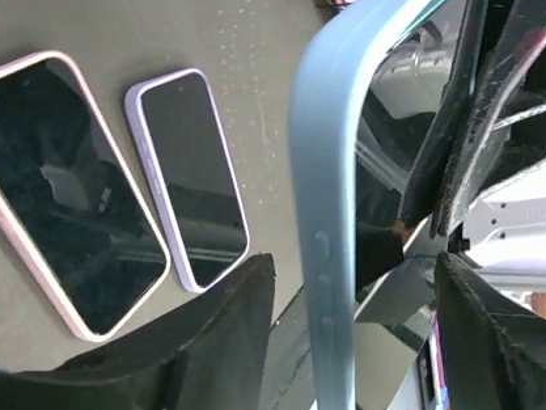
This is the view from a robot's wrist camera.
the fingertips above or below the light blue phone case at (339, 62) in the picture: below
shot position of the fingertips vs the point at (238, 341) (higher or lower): higher
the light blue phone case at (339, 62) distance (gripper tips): 81 millimetres
